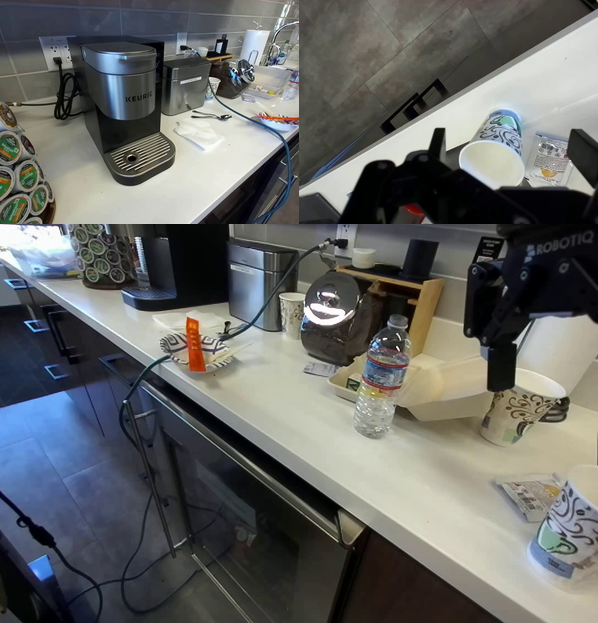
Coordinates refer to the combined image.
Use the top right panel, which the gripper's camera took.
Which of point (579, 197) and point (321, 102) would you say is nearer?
point (579, 197)

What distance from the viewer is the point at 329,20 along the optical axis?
143.4 cm

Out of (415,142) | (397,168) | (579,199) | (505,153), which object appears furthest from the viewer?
(415,142)

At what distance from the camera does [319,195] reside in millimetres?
766

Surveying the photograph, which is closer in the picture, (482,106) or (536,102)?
(536,102)

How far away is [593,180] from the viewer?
0.124 m

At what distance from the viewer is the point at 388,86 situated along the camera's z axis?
1.510 meters

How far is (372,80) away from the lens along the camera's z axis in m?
1.533

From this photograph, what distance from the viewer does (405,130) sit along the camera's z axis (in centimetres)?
48.1

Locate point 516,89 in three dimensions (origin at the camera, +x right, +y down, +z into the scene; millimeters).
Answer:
(105, -35, 346)

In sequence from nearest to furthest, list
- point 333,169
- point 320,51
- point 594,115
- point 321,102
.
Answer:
point 594,115 → point 333,169 → point 320,51 → point 321,102

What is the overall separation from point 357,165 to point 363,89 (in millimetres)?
1086

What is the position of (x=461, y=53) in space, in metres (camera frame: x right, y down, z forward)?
(0.072, -0.315, 1.230)

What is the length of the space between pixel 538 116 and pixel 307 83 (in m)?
1.867

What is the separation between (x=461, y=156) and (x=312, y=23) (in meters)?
1.595

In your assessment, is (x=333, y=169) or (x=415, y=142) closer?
(x=415, y=142)

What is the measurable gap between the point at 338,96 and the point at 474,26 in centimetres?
114.2

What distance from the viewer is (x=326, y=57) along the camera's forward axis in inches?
62.41

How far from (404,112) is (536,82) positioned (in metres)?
0.356

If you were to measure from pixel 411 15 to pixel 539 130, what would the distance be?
108.1cm

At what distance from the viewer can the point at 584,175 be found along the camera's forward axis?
0.134m

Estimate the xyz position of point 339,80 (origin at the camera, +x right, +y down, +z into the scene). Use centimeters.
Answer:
(-75.4, -21.9, 163.9)

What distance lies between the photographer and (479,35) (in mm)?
1151
